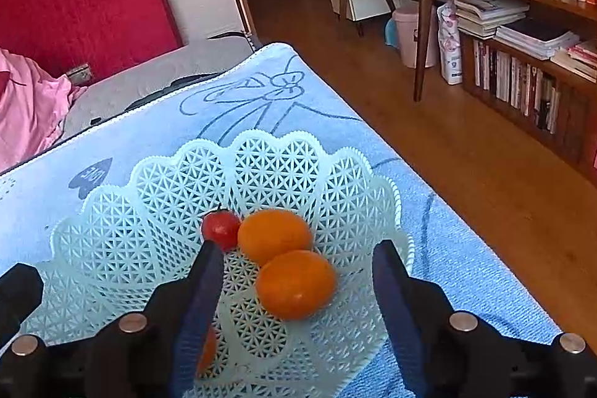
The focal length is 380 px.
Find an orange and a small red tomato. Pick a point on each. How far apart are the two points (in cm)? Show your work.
Orange: pixel (297, 281), depth ~ 18.1 cm
Small red tomato: pixel (221, 225), depth ~ 23.6 cm
Difference in the image plane ~ 5.0 cm
Depth difference = 23.6 - 18.1 = 5.5 cm
Straight-line distance = sqrt(difference in the image plane**2 + depth difference**2) = sqrt(5.0**2 + 5.5**2) = 7.4 cm
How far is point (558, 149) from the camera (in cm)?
119.1
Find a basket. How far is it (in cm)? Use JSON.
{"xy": [132, 239], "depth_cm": 24.4}
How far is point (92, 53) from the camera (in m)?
2.678
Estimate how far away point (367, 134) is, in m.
0.321
